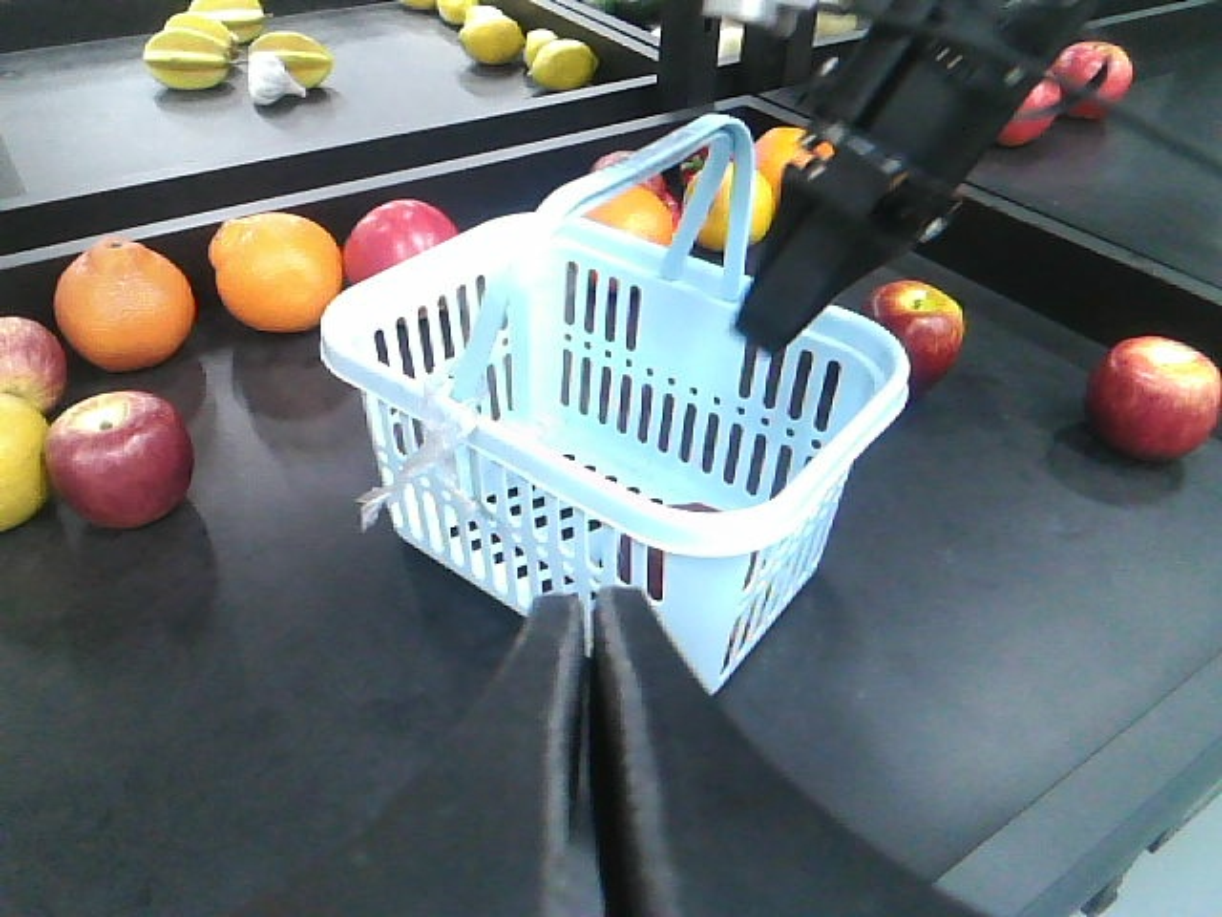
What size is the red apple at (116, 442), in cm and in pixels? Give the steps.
True span ≈ 8.3 cm
Edges: (104, 394), (137, 526)
Span in pixels = √((137 − 104)² + (526 − 394)²) = 136 px
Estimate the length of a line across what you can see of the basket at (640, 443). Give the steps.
True span ≈ 29.0 cm
Edges: (486, 224), (768, 625)
Span in pixels = √((768 − 486)² + (625 − 224)²) = 490 px
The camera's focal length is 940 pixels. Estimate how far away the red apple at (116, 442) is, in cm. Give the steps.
Distance = focal length × true span ÷ span in pixels = 940 × 8.3 ÷ 136 = 57.4 cm
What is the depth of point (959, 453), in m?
0.653
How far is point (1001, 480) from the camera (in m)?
0.630
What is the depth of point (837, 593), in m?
0.549
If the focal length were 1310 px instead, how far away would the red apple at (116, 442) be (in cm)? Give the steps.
Distance = focal length × true span ÷ span in pixels = 1310 × 8.3 ÷ 136 = 79.9 cm
